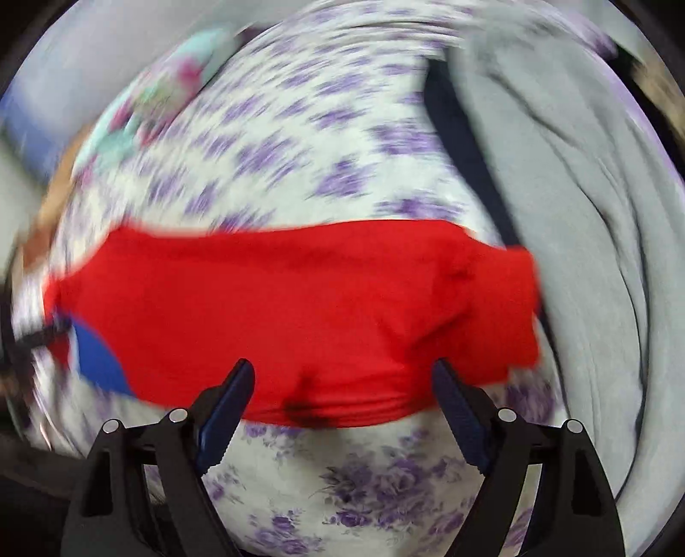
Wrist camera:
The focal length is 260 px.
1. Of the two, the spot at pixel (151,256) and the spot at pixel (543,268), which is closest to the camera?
the spot at pixel (543,268)
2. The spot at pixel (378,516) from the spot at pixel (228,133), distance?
44.0 cm
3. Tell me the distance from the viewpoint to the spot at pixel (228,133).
29.6 cm
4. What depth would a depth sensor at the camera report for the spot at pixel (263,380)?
15.8 cm
